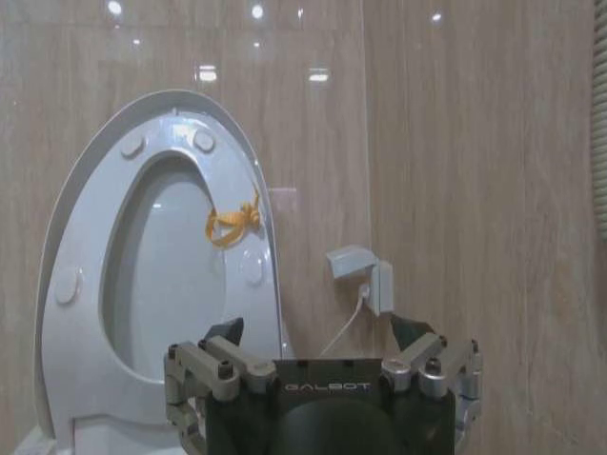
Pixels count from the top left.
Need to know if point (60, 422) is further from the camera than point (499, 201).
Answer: Yes
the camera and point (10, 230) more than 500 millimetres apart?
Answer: Yes
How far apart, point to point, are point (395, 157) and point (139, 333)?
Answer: 602 millimetres
